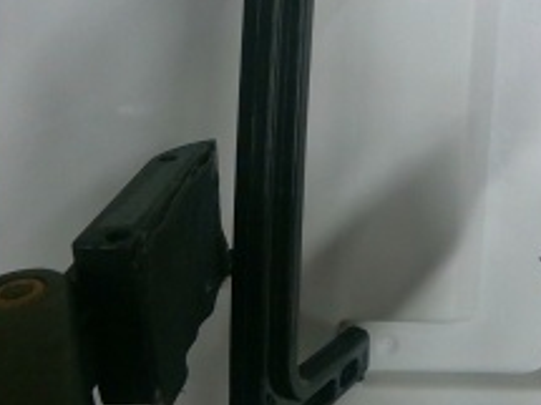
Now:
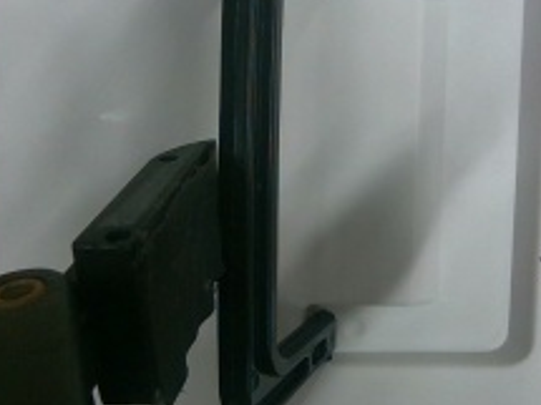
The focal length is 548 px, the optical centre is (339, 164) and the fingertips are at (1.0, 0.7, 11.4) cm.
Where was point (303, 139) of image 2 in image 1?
[331, 139]
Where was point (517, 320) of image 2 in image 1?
out of view
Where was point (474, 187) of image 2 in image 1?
[518, 196]
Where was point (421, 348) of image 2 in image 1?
[458, 368]
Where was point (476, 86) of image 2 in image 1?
[525, 88]
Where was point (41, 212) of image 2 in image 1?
[50, 213]
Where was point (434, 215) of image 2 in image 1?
[474, 224]
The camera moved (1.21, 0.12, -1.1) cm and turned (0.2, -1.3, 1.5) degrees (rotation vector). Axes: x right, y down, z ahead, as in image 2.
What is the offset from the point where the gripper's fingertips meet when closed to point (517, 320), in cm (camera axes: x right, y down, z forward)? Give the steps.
In image 1: out of view, so can't triangulate
Depth by eye ≈ 14.7 cm
Right of the camera = (x - centre x) · depth / focal length = (517 - 339) · 14.7 / 548 = 4.8 cm
Down from the camera = (y - centre y) · depth / focal length = (320 - 164) · 14.7 / 548 = 4.2 cm
Offset = (right, down, depth) - fingertips = (4.8, 4.2, 14.7) - (1.0, 0.7, 11.4) = (3.8, 3.5, 3.3) cm
Would closing now pinch that exact spot? no
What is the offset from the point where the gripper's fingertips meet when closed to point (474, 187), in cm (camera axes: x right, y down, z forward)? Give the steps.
In image 1: (518, 196)
Lens distortion: small
Corrected for the turn = (518, 196) rotated by (-0.2, 1.3, -1.5) degrees = (533, 193)
Shift in x = 533 - 474 = 59 px
Pixels from centre = 533 - 339 = 194 px
Depth = (focal length · move right - pixels from centre · move ahead) / shift = (548 · 1.21 - 194 · (-1.1)) / 59 = (663.08 - (-213.4)) / 59 = 876.48 / 59 = 14.9 cm
Right of the camera = (x - centre x) · depth / focal length = (474 - 339) · 14.9 / 548 = 3.7 cm
Down from the camera = (y - centre y) · depth / focal length = (187 - 164) · 14.9 / 548 = 0.6 cm
Offset = (right, down, depth) - fingertips = (3.7, 0.6, 14.9) - (1.0, 0.7, 11.4) = (2.7, -0.1, 3.5) cm
Would closing now pinch that exact spot? no
